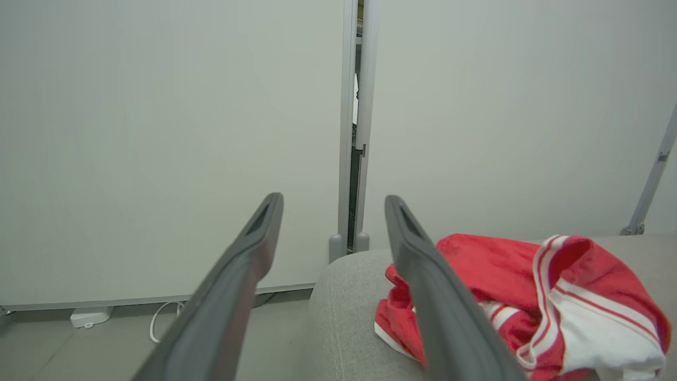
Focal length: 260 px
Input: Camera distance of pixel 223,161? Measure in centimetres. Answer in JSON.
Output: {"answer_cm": 63.2}
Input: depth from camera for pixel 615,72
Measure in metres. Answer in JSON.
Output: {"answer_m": 0.702}
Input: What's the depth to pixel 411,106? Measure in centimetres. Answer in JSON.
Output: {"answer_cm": 66.0}
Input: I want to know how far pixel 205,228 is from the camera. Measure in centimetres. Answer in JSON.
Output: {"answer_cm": 68.2}
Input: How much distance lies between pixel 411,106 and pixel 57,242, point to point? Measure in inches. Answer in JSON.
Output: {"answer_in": 38.0}
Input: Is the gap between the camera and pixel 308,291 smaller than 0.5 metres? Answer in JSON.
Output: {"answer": false}
